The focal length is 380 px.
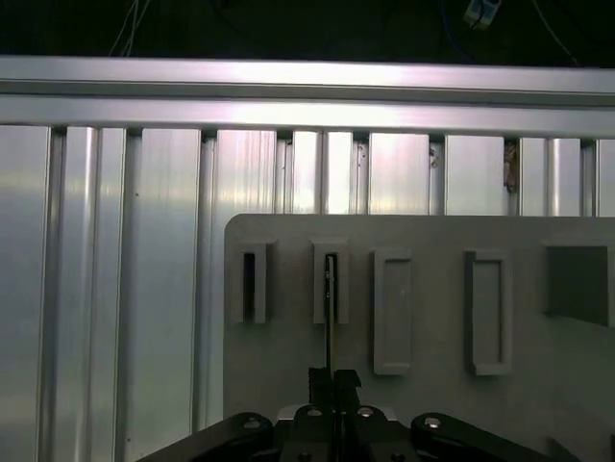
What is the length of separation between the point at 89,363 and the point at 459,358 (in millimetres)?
189

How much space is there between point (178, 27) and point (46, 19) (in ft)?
1.218

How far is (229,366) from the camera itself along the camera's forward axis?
189 millimetres

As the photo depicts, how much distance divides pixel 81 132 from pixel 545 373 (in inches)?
10.55

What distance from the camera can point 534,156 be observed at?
198 mm

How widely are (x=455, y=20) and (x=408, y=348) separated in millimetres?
1135

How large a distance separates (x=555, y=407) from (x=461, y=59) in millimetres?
1067

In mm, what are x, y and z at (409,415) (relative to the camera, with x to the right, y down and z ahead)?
(51, 88, 187)

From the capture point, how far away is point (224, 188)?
0.199m

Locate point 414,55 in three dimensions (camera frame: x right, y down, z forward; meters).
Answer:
(0.298, -0.496, 1.036)

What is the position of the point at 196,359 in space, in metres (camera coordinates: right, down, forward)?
(-0.057, 0.064, 0.197)

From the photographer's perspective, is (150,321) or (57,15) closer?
(150,321)

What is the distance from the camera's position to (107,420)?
0.195 meters

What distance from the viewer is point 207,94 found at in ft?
0.657

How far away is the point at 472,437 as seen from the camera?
0.098 metres

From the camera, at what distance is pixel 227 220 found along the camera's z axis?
7.79 inches

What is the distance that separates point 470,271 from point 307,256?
7.9cm

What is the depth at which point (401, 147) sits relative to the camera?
0.650 feet

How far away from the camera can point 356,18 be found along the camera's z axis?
1.041m

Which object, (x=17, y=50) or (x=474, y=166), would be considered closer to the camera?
(x=474, y=166)

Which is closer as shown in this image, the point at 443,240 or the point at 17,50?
the point at 443,240
